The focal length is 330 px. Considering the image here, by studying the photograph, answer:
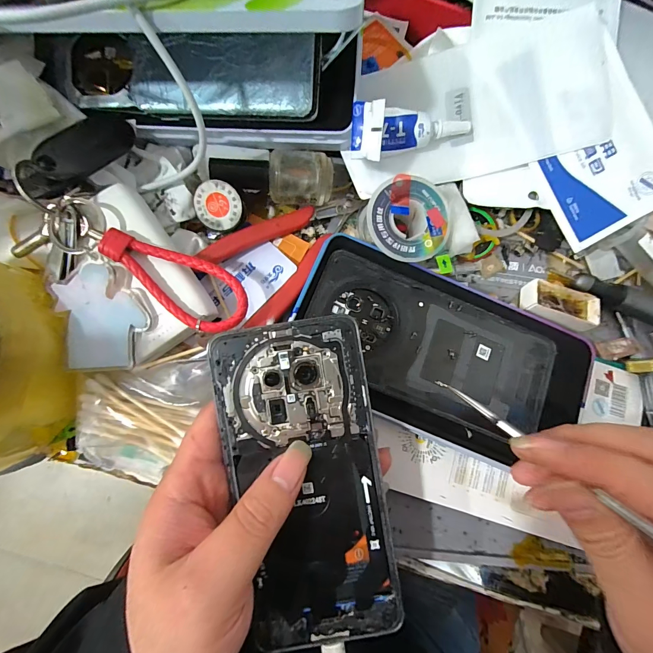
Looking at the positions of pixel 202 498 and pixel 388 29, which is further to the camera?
pixel 388 29

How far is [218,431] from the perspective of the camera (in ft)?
0.535

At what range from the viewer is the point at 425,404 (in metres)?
0.201

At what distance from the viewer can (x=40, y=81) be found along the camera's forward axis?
0.649 feet

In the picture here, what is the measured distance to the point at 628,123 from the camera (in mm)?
220

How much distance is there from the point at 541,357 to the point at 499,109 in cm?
16.9

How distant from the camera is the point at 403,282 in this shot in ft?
0.699

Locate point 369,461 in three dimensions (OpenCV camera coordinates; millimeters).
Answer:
(21, 67, 164)

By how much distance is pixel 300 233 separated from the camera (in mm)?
232

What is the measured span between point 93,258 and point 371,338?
16.8cm

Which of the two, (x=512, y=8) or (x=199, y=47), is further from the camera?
(x=512, y=8)

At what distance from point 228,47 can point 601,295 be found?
28.9cm

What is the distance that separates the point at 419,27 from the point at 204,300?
260mm

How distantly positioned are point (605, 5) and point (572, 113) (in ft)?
0.247

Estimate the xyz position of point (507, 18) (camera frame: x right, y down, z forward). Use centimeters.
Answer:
(12.1, -20.7, 22.1)

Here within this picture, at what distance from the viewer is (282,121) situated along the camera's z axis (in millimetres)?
206

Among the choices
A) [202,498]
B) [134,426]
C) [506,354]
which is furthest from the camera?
[506,354]

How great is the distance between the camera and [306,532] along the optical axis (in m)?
0.162

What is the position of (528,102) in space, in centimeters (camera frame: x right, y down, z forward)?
(13.5, -15.0, 22.1)

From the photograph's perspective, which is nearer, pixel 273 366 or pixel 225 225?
pixel 273 366

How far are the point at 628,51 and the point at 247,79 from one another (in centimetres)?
25.6

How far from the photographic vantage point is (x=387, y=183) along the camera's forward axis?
0.205m

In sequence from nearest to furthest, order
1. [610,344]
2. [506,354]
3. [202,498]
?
1. [202,498]
2. [506,354]
3. [610,344]
